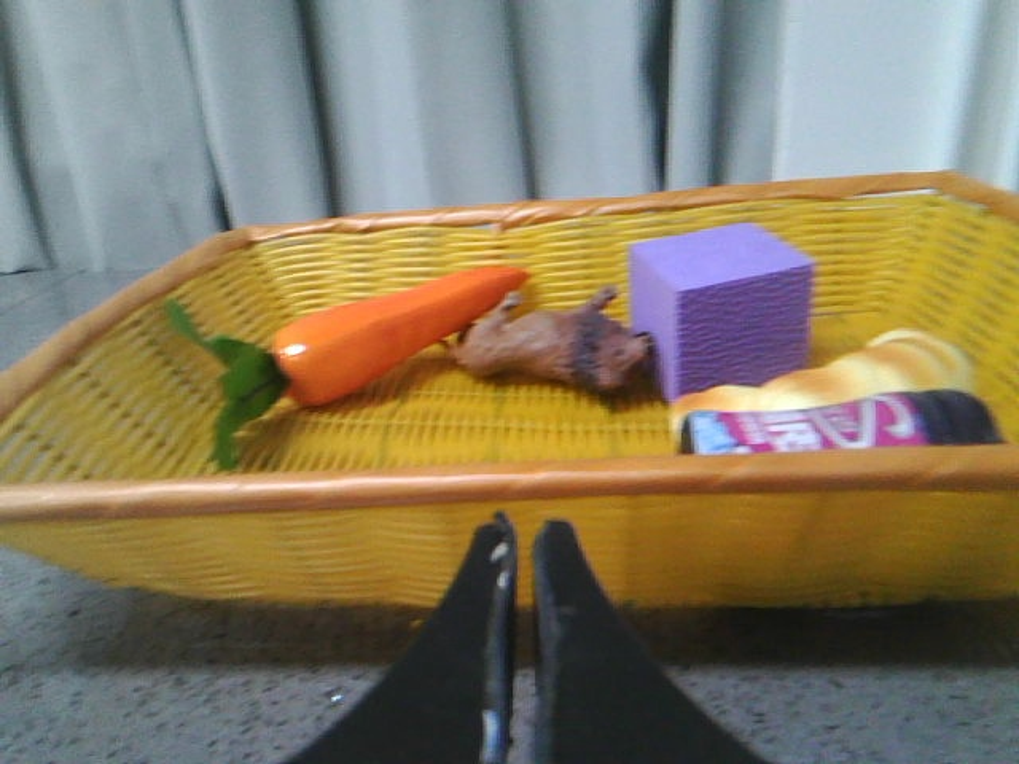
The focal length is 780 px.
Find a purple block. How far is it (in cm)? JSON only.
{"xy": [720, 295], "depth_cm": 31.7}
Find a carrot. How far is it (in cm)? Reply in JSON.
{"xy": [327, 354], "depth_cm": 34.5}
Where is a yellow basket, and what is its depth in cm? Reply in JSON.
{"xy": [359, 497], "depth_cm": 18.6}
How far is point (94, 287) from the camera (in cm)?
59.5
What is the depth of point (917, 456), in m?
0.17
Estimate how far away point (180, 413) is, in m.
0.33
